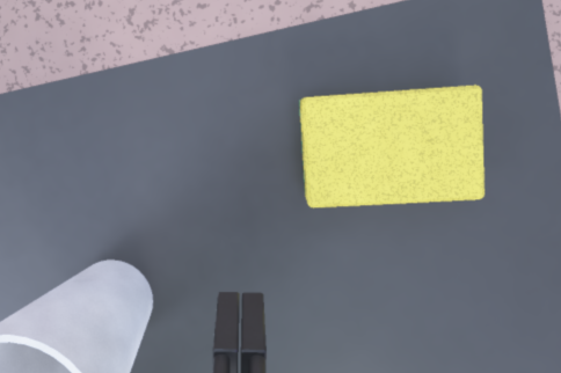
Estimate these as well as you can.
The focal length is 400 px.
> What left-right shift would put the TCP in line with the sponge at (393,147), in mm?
Right by 84 millimetres
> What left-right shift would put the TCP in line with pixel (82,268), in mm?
Left by 108 millimetres
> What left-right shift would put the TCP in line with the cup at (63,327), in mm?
Left by 79 millimetres
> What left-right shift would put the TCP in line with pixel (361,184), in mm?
Right by 67 millimetres
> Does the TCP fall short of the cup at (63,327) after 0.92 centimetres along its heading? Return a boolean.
True
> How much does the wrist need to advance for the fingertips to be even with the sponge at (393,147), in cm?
10 centimetres
